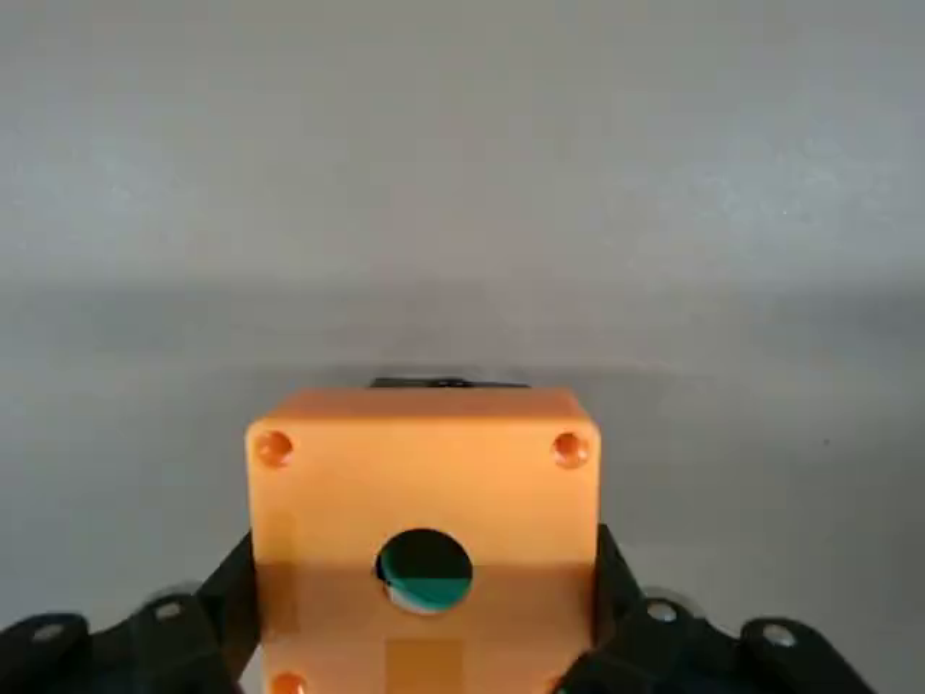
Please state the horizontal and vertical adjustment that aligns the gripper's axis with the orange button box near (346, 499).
0.017 metres to the left / 0.024 metres up.
